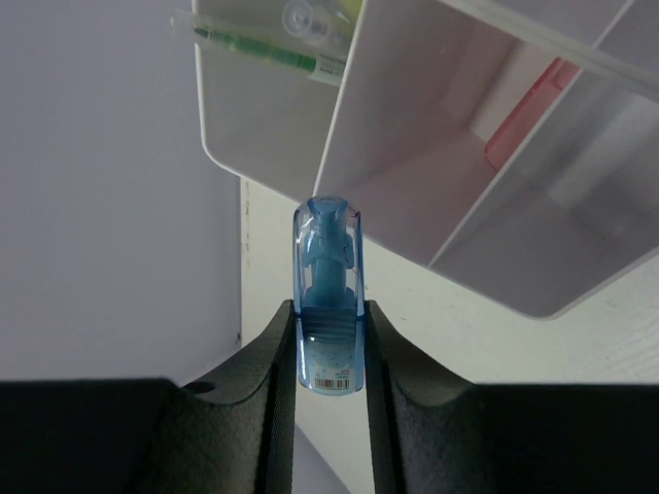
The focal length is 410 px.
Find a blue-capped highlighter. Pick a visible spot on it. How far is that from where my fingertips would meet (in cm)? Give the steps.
Where the fingertips would meet: pixel (333, 302), depth ≈ 14.9 cm
Blue-capped highlighter: pixel (327, 265), depth ≈ 13.4 cm
Forward = object depth − fingertip depth = 13.4 − 14.9 = -1.5 cm
Right of the fingertips ≈ -0.2 cm
Down from the fingertips ≈ -1.4 cm
Distance = √(forward² + right² + down²) = √((-1.5)² + (-0.2)² + (-1.4)²) = 2.1 cm
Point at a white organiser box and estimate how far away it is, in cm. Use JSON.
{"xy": [536, 234], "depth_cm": 18.6}
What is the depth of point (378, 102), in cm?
14.0
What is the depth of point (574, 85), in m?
0.097
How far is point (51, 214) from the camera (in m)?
0.383
